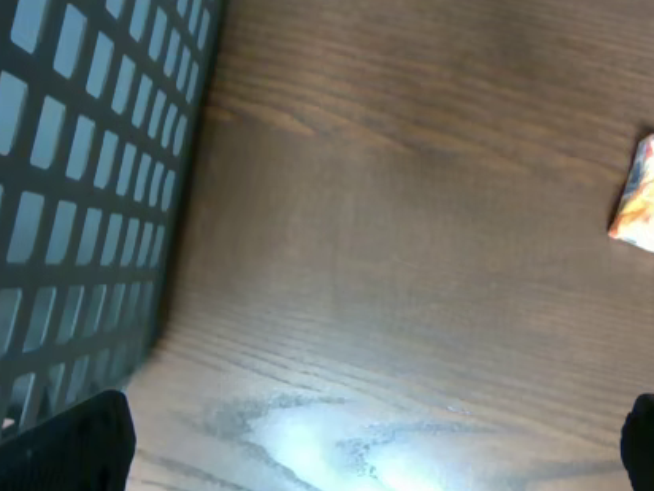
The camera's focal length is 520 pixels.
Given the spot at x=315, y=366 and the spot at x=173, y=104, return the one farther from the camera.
The spot at x=315, y=366.
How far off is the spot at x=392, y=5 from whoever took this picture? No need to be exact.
384 mm.
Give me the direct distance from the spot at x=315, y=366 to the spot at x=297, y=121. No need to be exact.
180 mm.
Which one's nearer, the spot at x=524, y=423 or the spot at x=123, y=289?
The spot at x=123, y=289.
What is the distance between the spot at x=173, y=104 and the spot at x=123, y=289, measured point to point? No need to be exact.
114 mm.
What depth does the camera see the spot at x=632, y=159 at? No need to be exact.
353 mm.
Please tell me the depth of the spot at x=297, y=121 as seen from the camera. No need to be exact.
387 mm.
